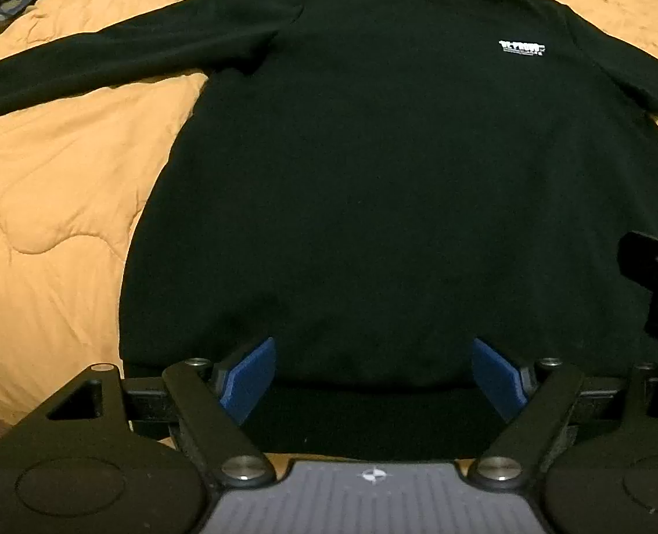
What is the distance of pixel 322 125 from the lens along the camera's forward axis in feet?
1.263

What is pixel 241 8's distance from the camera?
0.501 metres

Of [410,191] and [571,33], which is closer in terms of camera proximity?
[410,191]

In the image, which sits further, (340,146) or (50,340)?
(340,146)

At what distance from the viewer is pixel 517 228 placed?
0.335m

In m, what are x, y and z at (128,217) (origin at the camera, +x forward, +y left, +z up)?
(0.315, 0.159, 0.037)

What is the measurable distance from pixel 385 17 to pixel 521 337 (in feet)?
1.457

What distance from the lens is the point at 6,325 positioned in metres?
0.264

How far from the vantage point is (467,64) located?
1.506ft

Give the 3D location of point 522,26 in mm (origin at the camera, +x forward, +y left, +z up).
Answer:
(526, -281, 357)

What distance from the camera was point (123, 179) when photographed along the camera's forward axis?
13.35 inches

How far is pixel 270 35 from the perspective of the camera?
1.516ft

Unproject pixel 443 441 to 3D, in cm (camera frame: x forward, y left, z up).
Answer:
(25.5, -7.1, -11.2)

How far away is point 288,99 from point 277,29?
140 millimetres

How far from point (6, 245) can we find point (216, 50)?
0.996 ft

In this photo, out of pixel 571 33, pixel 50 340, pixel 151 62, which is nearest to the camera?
pixel 50 340

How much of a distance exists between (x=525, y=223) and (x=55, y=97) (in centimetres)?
52.1

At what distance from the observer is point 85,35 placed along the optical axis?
1.528ft

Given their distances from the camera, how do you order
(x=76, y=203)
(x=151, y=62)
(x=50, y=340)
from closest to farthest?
(x=50, y=340) → (x=76, y=203) → (x=151, y=62)

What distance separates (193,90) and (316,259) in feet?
0.843

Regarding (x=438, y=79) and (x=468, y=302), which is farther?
(x=438, y=79)

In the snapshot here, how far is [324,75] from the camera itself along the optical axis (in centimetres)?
42.9

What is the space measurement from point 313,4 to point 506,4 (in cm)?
31.2
